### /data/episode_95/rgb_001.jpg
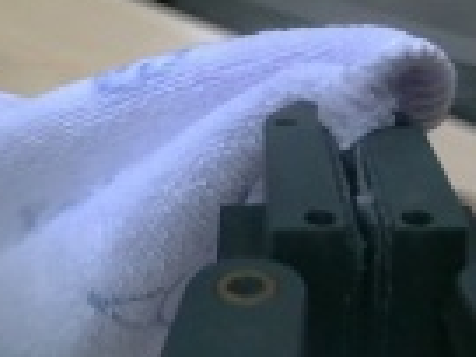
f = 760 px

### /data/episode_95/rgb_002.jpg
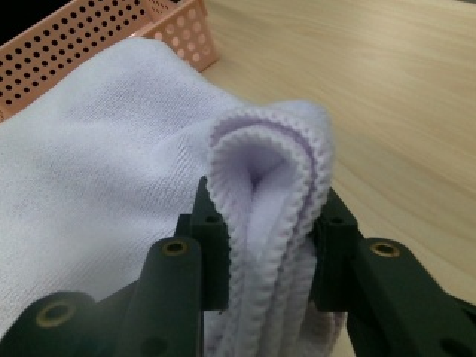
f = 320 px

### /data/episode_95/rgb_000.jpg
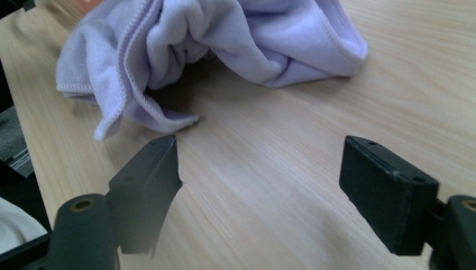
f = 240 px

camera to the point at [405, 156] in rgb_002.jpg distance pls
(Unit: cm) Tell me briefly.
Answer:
Depth: 25.4 cm.
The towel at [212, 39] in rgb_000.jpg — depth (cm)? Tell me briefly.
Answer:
Looks like 17.6 cm.
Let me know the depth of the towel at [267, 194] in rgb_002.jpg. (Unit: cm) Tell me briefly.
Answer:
Approximately 8.6 cm.
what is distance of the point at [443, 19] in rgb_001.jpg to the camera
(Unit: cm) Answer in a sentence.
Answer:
It's roughly 174.9 cm from the lens.
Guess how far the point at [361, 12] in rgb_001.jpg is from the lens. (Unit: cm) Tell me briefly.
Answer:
About 179.2 cm from the camera.
